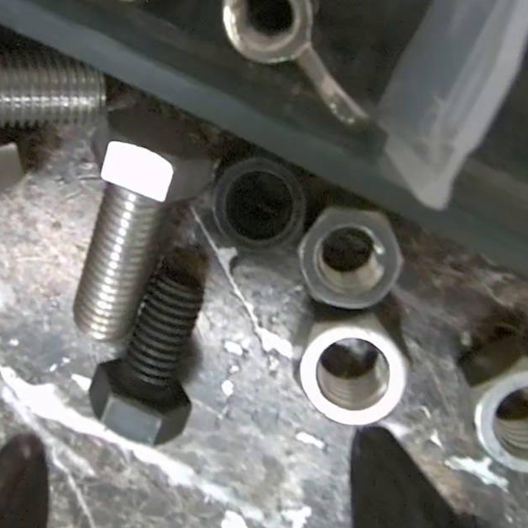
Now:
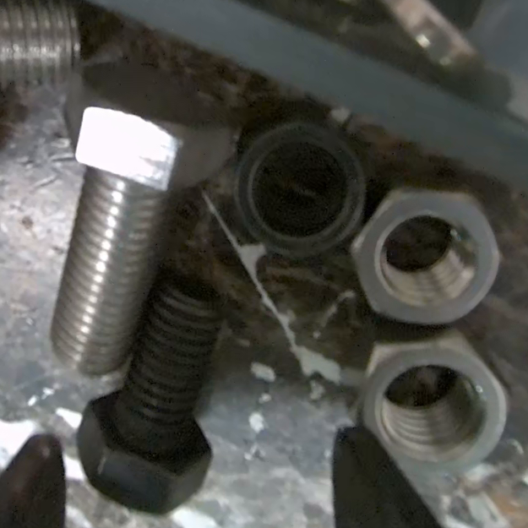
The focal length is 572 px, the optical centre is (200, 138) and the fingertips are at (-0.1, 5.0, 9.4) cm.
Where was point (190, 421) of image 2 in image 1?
[177, 382]
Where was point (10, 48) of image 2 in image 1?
[58, 97]
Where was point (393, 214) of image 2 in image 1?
[326, 225]
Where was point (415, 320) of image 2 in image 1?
[341, 305]
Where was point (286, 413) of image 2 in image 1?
[250, 381]
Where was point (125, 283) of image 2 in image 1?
[132, 270]
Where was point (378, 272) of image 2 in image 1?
[315, 268]
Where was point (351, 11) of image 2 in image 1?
[299, 80]
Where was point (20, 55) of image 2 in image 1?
[65, 102]
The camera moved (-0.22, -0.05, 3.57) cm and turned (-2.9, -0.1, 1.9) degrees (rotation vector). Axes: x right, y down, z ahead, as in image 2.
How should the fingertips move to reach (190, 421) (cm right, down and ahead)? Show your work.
Same point in image 1: (177, 382)
Lens distortion: small
Without the rotation = (177, 382) rotated by (2.9, 0.1, -1.9) degrees = (186, 349)
Shift in y = 349 − 421 = -72 px
Pixels from centre = 349 − 138 = 211 px
Depth = (focal length × move down − pixels from centre × move ahead) ÷ shift = (572 × (-0.05) − 211 × 3.57) ÷ (-72) = (-28.6 − 753.27) ÷ (-72) = -781.87 ÷ (-72) = 10.9 cm
Right of the camera ≈ -0.2 cm
Down from the camera ≈ 5.1 cm
Offset = (right, down, depth) − fingertips = (-0.2, 5.1, 10.9) − (-0.1, 5.0, 9.4) = (-0.1, 0.1, 1.5) cm
Would the fingertips close on that exact spot? maybe
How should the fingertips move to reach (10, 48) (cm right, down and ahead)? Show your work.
Same point in image 1: (58, 97)
Lens distortion: small
Without the rotation = (58, 97) rotated by (2.9, 0.1, -1.9) degrees = (57, 73)
Shift in x = 57 − 10 = 47 px
Pixels from centre = 57 − 200 = -143 px
Depth = (focal length × move right − pixels from centre × move ahead) ÷ shift = (572 × (-0.22) − (-143) × 3.57) ÷ 47 = (-125.84 − (-510.51)) ÷ 47 = 384.67 ÷ 47 = 8.2 cm
Right of the camera = (x − centre x) × depth ÷ focal length = (10 − 200) × 8.2 ÷ 572 = -2.7 cm
Down from the camera = (y − centre y) × depth ÷ focal length = (48 − 138) × 8.2 ÷ 572 = -1.3 cm
Offset = (right, down, depth) − fingertips = (-2.7, -1.3, 8.2) − (-0.1, 5.0, 9.4) = (-2.6, -6.3, -1.2) cm
Would the fingertips close on that exact spot? no
